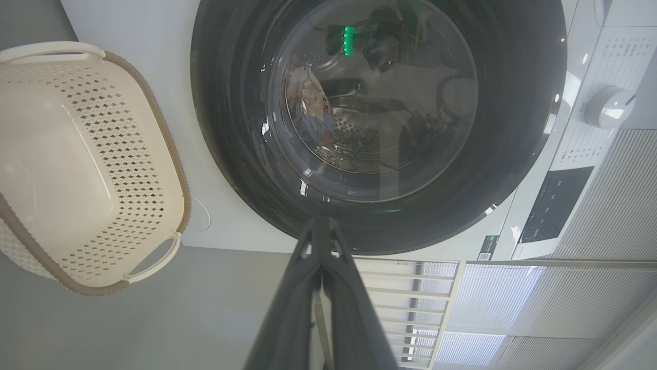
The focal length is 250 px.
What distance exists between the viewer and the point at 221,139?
364 millimetres

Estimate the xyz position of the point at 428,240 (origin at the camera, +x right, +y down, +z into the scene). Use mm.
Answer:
(161, 100, 393)

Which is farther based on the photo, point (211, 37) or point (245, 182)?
point (245, 182)

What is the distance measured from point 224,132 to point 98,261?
10.50 inches

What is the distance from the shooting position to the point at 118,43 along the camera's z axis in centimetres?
35.8

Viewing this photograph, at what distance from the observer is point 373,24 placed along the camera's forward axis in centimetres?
31.9

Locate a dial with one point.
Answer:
(607, 106)

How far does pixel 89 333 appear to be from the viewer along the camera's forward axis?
0.379 m

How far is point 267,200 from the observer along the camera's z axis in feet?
1.325

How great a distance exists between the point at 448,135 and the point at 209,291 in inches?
28.31

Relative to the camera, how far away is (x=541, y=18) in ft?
0.803

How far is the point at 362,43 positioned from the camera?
337 millimetres

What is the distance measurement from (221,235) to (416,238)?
1.299 ft

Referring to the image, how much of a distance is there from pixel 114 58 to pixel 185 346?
2.097ft

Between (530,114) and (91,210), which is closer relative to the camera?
(530,114)

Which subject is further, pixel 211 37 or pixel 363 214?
pixel 363 214

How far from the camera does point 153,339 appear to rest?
0.505 m

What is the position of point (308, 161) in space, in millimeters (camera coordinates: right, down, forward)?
(-31, -28, 436)
